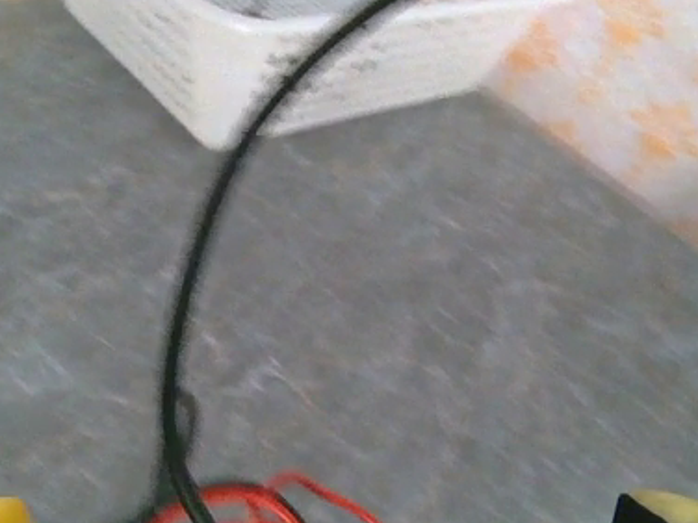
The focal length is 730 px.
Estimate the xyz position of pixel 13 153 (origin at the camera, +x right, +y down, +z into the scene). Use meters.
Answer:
(-0.186, -0.060, 0.392)

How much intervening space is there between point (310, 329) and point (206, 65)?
150 millimetres

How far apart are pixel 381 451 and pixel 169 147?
9.02 inches

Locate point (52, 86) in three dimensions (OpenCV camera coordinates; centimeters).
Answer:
(-18.7, -11.1, 45.0)

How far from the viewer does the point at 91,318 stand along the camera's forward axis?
0.327 meters

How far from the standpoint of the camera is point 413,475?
1.045 ft

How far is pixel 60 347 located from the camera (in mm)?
310

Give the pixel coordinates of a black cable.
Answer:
(188,290)

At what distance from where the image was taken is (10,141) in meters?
0.400

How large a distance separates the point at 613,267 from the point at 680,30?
209mm

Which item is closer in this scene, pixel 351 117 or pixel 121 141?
pixel 121 141

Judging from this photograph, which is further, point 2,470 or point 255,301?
point 255,301

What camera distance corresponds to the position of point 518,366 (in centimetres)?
38.9

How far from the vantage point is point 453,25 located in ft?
1.555

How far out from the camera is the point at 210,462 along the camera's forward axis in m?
0.292

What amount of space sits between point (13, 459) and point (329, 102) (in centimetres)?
29.8

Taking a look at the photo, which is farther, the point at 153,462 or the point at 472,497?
the point at 472,497

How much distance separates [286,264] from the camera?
393 mm

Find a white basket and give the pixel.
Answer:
[335, 67]
